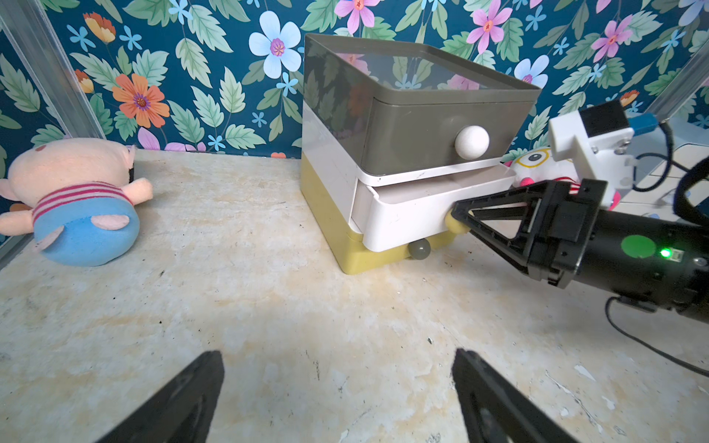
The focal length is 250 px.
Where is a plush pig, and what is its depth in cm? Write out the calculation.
Position in the image: (67, 177)
Endpoints: (76, 138), (76, 265)
Apparent size = 265 - 138 = 127 px
Real size ≈ 14.7 cm
Depth = focal length × real size / apparent size = 250 × 14.7 / 127 = 28.9 cm
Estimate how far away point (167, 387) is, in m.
0.076
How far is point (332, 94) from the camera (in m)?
0.266
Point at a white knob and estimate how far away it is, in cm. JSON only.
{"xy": [473, 139], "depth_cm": 23.0}
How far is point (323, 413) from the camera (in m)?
0.221
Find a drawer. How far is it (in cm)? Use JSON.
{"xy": [400, 213], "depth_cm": 24.4}
